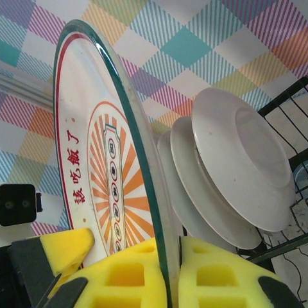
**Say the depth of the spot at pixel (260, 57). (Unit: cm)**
around 56.4 cm

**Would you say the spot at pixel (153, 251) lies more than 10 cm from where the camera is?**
no

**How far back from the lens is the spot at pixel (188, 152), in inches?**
around 11.8 in

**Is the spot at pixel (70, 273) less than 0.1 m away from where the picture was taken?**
no

